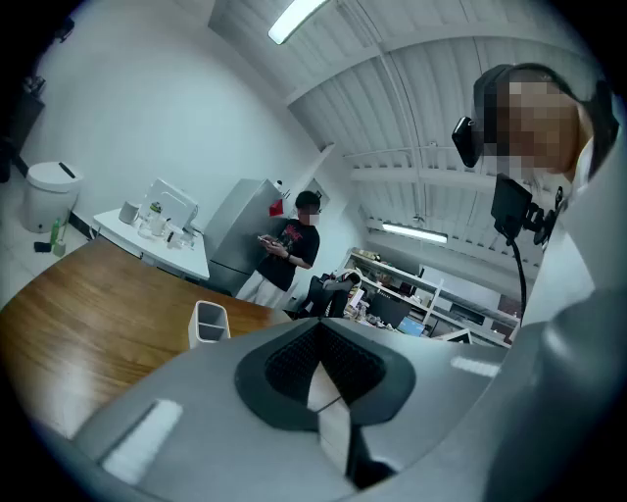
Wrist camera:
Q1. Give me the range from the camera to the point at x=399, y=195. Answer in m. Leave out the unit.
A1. 2.40

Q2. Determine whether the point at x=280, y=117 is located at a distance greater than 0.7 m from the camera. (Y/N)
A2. Y

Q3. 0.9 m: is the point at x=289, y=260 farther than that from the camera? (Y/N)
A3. Y

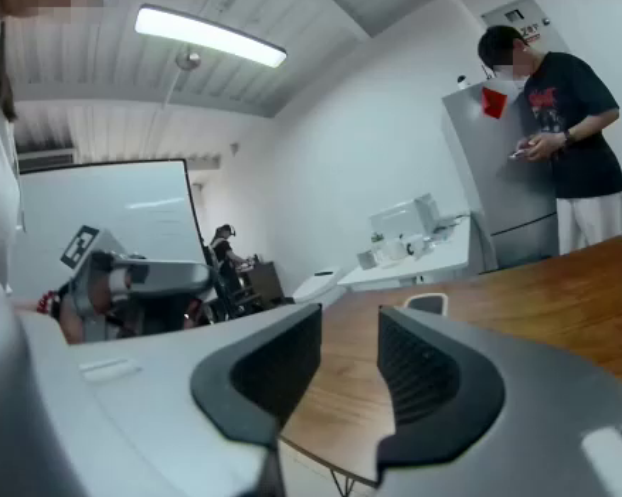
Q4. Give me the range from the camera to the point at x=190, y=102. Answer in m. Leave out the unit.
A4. 1.99

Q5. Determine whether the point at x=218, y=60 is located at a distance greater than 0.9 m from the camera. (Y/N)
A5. Y

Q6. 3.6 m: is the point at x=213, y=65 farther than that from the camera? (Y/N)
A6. N

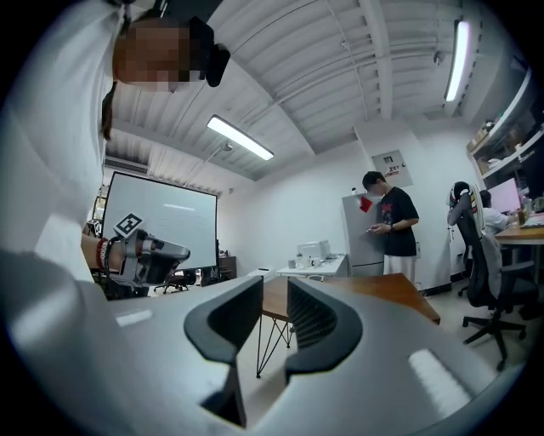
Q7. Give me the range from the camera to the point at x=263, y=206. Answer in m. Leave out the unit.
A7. 3.25

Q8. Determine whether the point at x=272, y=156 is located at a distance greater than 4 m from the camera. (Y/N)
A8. N

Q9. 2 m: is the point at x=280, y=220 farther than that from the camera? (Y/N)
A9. Y

